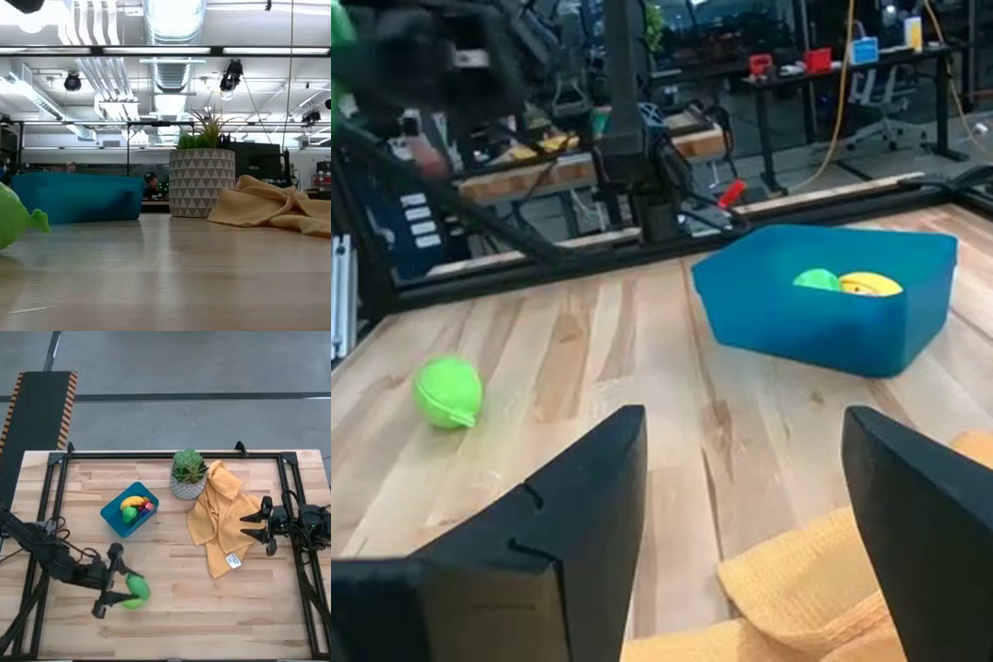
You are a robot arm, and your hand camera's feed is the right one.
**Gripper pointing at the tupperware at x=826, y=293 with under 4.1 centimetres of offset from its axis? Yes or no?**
no

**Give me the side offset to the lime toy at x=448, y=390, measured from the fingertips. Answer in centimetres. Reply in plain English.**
Measured sideways from the fingers, the position of the lime toy at x=448, y=390 is 21 centimetres left.

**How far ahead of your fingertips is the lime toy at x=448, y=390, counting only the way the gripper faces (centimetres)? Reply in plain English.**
The forward offset of the lime toy at x=448, y=390 from the gripper's fingertips along the gripper's axis is 32 centimetres.

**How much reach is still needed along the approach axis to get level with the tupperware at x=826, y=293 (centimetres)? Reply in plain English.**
Measured along the approach axis, the fingertips are short of the tupperware at x=826, y=293 by 30 centimetres.

